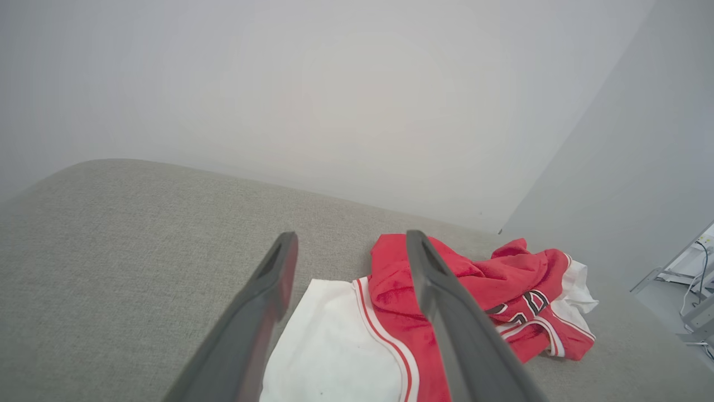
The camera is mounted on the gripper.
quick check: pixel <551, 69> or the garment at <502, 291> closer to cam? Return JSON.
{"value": "garment at <502, 291>"}
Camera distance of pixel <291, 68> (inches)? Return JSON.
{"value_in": 21.1}
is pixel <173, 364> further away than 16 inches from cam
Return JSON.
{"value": false}
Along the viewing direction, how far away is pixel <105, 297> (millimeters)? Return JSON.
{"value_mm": 224}
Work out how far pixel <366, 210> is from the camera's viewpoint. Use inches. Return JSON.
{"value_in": 18.4}
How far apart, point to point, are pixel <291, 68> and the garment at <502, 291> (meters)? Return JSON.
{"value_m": 0.510}
